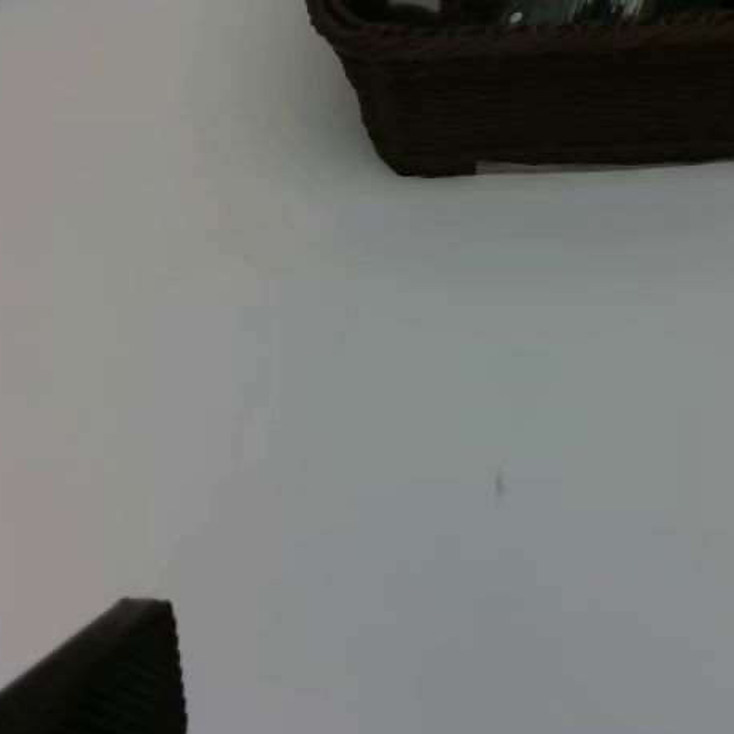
Q1. Robot: what's my move to the dark basket seen at <588, 104> in my own frame, on all axes (centimeters)?
A1. 6 cm to the right, 1 cm up and 42 cm forward

